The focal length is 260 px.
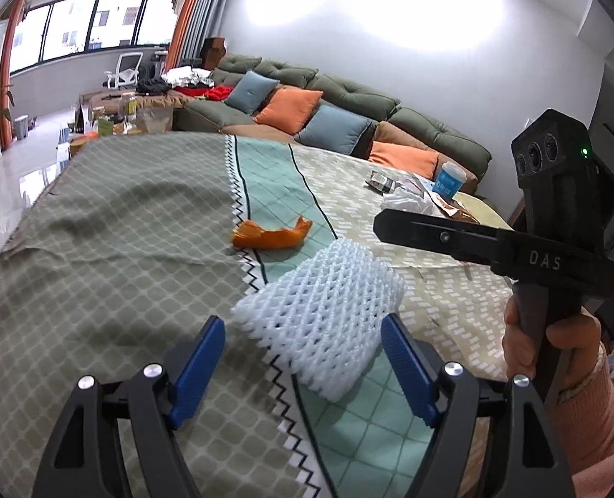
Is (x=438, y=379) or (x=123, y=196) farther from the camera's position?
(x=123, y=196)

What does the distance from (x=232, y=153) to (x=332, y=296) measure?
21.0 cm

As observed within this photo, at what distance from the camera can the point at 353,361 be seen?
0.420 ft

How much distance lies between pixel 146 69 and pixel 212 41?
128.0cm

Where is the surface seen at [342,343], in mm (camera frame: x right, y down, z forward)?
(20, 52, 134)

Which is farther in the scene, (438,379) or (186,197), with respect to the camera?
(186,197)

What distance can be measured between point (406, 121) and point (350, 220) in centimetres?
148.2

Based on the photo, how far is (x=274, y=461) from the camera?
3.17 inches

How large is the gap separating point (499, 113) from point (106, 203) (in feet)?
6.037

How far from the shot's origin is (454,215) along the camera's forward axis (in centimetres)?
40.1

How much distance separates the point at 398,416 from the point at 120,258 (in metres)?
0.186

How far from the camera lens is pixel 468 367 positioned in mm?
156

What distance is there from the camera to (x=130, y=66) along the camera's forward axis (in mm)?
2186

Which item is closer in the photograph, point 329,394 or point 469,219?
point 329,394

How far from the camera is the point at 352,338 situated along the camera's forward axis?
13.8 centimetres

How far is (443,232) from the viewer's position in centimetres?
11.3

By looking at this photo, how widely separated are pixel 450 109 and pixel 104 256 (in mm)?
1829

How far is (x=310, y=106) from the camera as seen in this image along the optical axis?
1567 millimetres

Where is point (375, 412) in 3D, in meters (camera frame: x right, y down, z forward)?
(0.037, 0.088, 0.114)

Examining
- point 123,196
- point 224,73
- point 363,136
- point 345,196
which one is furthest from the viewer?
point 224,73

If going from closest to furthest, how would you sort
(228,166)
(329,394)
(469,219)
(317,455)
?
(317,455) < (329,394) < (228,166) < (469,219)

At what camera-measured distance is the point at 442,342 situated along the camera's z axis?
0.169 metres

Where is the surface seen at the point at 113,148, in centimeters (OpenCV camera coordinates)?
(-22.2, -11.6, 21.6)
